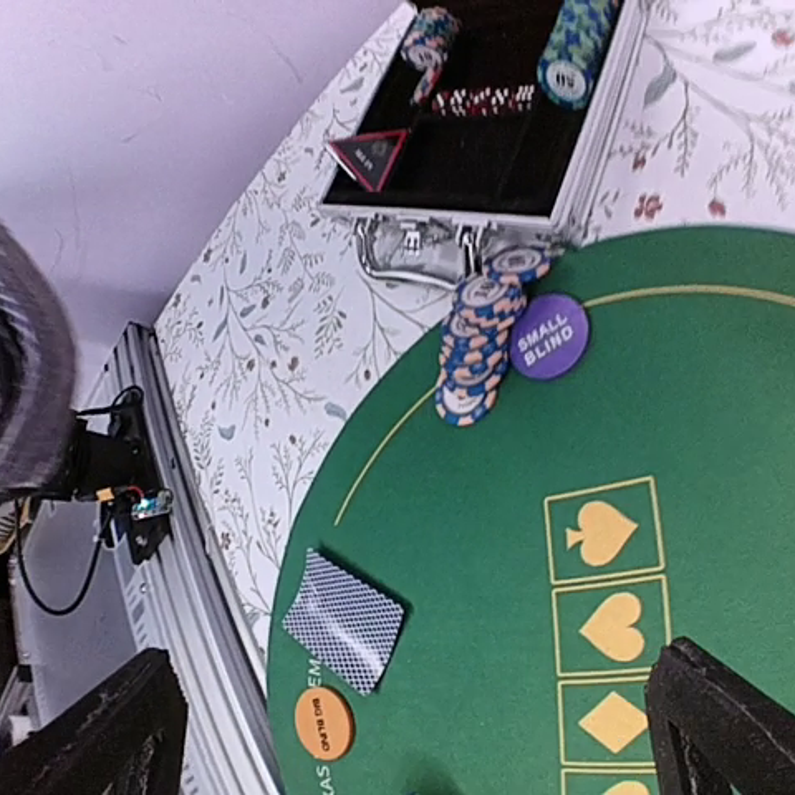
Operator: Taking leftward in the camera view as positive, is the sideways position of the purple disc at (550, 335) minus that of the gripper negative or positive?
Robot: negative
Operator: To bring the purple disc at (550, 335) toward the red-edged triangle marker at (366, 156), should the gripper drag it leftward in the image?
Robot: yes
